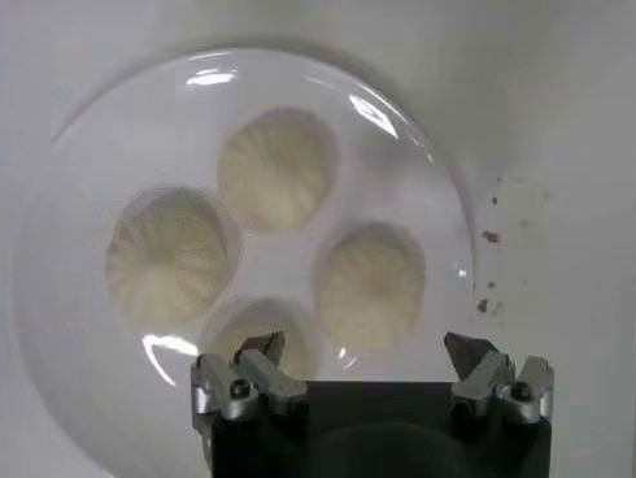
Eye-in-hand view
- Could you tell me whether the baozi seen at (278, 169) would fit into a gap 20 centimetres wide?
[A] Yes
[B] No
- [A] Yes
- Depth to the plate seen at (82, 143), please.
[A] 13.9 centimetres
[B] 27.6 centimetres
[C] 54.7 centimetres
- [B] 27.6 centimetres
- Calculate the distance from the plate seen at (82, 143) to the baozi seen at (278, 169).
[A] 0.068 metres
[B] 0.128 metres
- [B] 0.128 metres
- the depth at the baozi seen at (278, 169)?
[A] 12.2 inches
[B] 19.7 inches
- [A] 12.2 inches
